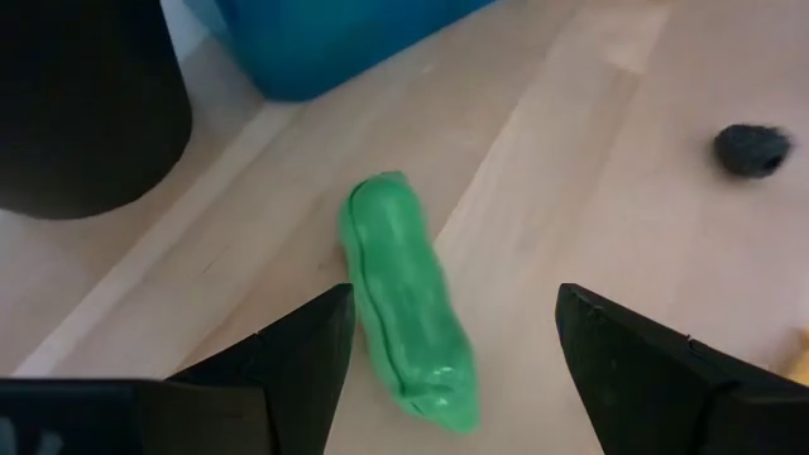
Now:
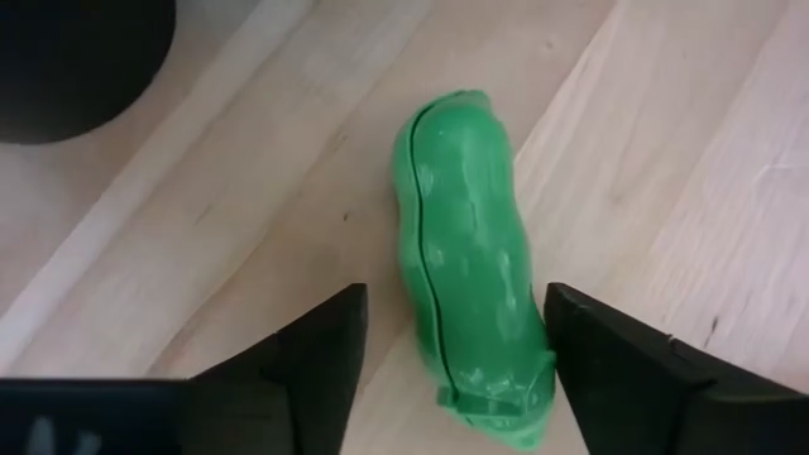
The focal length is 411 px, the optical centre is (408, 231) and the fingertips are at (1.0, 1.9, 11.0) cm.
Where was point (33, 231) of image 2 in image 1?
[60, 289]
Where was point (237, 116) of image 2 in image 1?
[233, 197]
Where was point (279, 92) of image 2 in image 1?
[267, 179]
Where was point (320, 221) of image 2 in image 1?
[297, 273]
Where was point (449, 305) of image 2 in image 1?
[390, 320]
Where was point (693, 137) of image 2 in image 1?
[575, 200]
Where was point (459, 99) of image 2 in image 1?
[383, 176]
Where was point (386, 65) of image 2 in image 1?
[348, 156]
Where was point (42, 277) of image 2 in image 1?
[64, 326]
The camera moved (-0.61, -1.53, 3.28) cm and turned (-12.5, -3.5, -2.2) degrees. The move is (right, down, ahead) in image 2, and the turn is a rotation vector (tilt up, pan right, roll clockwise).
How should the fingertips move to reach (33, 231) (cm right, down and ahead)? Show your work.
Match in image 1: (60, 289)
Lens distortion: small
Without the rotation = (60, 289) rotated by (12.5, 3.5, 2.2) degrees = (102, 186)
Disparity in x = 102 − 33 = 69 px
Pixels from centre = 102 − 408 = -306 px
Depth = (focal length × move right − pixels from centre × move ahead) ÷ disparity = (411 × (-0.61) − (-306) × 3.28) ÷ 69 = (-250.71 − (-1003.68)) ÷ 69 = 752.97 ÷ 69 = 10.9 cm
Right of the camera ≈ -10.1 cm
Down from the camera ≈ 0.0 cm
From the fingertips = (right, down, depth) − fingertips = (-10.1, 0.0, 10.9) − (1.0, 1.9, 11.0) = (-11.1, -1.9, -0.1) cm
Would the fingertips close on that exact spot? no
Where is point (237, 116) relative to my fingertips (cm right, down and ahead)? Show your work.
Match in image 1: (233, 197)
Lens distortion: small
Without the rotation = (233, 197) rotated by (12.5, 3.5, 2.2) degrees = (258, 99)
Disparity in x = 258 − 237 = 21 px
Pixels from centre = 258 − 408 = -150 px
Depth = (focal length × move right − pixels from centre × move ahead) ÷ disparity = (411 × (-0.61) − (-150) × 3.28) ÷ 21 = (-250.71 − (-492)) ÷ 21 = 241.29 ÷ 21 = 11.5 cm
Right of the camera = (x − centre x) × depth ÷ focal length = (237 − 408) × 11.5 ÷ 411 = -4.8 cm
Down from the camera = (y − centre y) × depth ÷ focal length = (116 − 231) × 11.5 ÷ 411 = -3.2 cm
From the fingertips = (right, down, depth) − fingertips = (-4.8, -3.2, 11.5) − (1.0, 1.9, 11.0) = (-5.8, -5.1, 0.5) cm
Would the fingertips close on that exact spot? no
